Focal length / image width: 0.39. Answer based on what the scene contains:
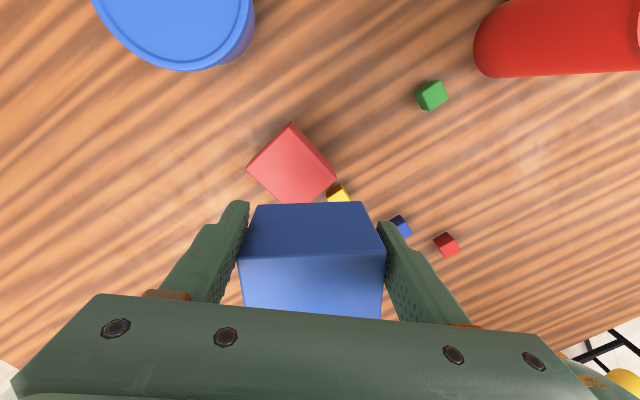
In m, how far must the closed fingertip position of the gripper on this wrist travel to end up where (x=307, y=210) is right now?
0.013

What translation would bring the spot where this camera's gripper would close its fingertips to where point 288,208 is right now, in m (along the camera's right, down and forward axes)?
(-0.016, -0.010, 0.013)

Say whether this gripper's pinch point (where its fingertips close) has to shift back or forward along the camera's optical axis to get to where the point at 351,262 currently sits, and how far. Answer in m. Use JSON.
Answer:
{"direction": "back", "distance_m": 0.030}

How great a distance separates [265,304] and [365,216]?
7.2cm

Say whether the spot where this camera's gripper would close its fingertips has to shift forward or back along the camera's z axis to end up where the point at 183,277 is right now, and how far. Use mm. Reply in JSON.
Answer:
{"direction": "back", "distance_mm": 69}

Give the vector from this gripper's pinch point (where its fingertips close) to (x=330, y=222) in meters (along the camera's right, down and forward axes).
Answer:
(0.010, -0.002, -0.005)

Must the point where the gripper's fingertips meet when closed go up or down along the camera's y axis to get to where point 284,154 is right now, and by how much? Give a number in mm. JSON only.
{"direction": "up", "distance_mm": 58}

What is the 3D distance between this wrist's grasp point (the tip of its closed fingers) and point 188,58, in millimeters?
151

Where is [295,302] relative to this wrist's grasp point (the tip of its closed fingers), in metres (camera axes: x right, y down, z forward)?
(-0.008, 0.036, -0.022)

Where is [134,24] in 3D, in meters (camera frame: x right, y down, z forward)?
(-0.126, -0.119, 0.177)

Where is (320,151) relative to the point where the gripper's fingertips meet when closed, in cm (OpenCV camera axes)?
(0.5, -7.0, 14.7)

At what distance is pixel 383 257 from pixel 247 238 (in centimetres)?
6.7

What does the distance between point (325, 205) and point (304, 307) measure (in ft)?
0.208

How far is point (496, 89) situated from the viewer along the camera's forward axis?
283mm

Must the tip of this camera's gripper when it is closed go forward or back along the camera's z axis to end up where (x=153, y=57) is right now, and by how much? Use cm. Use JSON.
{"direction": "forward", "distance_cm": 3.2}

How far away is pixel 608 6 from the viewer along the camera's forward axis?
0.147 metres

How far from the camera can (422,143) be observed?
30.1 cm

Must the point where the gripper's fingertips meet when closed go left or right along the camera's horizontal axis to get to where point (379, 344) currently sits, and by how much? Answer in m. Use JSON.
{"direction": "right", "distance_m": 0.017}

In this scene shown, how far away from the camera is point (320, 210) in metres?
0.161

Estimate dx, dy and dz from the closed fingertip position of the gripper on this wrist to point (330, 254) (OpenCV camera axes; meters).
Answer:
(0.009, 0.010, -0.032)
